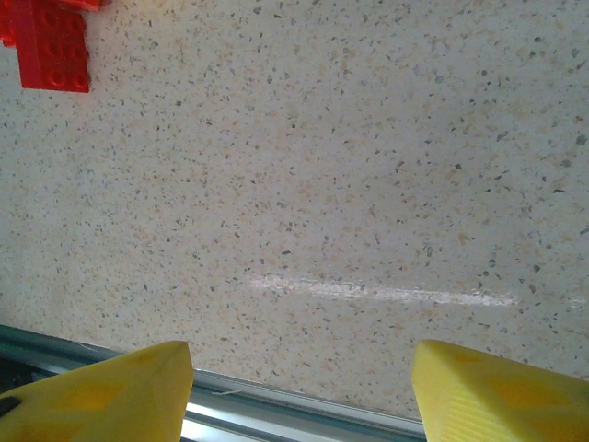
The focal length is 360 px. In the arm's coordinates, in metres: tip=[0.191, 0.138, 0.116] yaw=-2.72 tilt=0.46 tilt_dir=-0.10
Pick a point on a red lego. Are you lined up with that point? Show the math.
Red lego: pixel (51, 52)
Where the gripper would land: (380, 245)
Error right in the image ≈ -0.195 m
Error up in the image ≈ 0.108 m
Image right, in the arm's axes = (cos(yaw), sin(yaw)) = (cos(-2.72), sin(-2.72)) = (-0.912, -0.409)
Image up, in the arm's axes = (-sin(yaw), cos(yaw)) = (0.409, -0.912)
Move = error right · image right + error up · image up = -0.195 · (-0.912, -0.409) + 0.108 · (0.409, -0.912) = (0.222, -0.019) m
Target = tip + move = (0.191, 0.138) + (0.222, -0.019) = (0.413, 0.119) m
Distance to move = √(0.222² + (-0.019)²) = 0.223 m
Lined up (within 0.02 m)? 0.223 ≥ 0.02, so no
